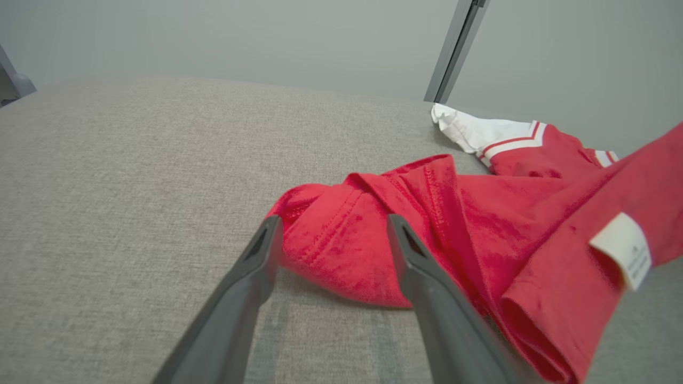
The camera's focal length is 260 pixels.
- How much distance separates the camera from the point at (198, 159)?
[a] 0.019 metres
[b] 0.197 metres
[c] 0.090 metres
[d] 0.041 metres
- b
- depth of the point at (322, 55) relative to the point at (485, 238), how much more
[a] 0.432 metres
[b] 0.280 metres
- a
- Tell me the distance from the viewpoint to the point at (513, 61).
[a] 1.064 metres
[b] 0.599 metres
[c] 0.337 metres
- b
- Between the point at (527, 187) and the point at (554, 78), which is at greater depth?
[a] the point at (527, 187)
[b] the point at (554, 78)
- b
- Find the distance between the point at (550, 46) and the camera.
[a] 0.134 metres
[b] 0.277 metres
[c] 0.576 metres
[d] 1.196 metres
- c
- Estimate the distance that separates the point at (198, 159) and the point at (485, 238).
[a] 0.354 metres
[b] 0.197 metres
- b
